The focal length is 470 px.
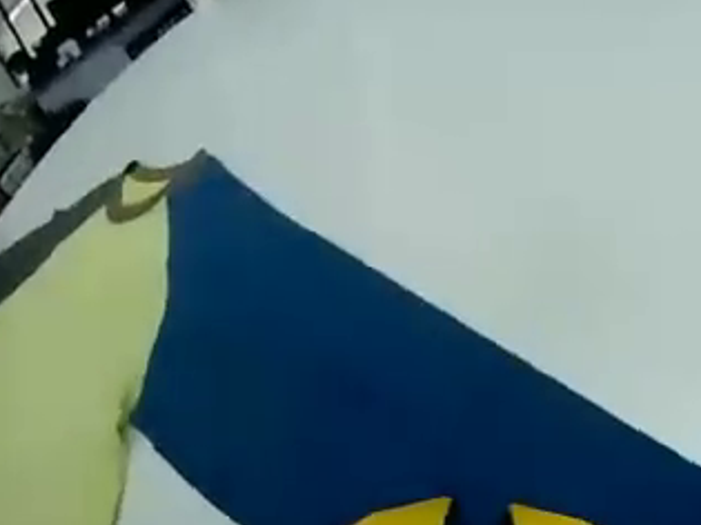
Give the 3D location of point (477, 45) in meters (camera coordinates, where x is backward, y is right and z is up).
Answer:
(-0.340, 0.093, 0.176)

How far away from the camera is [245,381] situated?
213 mm

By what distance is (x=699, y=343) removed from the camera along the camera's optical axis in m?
0.138

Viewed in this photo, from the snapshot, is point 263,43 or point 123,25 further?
point 123,25

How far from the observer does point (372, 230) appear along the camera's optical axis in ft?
0.810

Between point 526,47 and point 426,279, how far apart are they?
0.220m

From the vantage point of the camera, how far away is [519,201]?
219 mm

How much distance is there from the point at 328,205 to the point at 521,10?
0.267 m

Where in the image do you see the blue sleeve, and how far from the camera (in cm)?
(399,379), 18.3 cm

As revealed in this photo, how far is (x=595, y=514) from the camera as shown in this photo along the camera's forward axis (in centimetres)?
11.9

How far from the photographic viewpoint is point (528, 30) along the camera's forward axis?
333mm

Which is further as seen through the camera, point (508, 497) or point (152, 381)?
point (152, 381)

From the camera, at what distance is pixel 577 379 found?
0.154m

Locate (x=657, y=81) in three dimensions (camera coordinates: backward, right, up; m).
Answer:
(-0.239, 0.188, 0.122)

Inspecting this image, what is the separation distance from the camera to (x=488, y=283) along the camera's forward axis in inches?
7.76

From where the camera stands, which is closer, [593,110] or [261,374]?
[261,374]

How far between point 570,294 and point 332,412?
10.9 cm

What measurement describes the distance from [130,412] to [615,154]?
29.4 cm
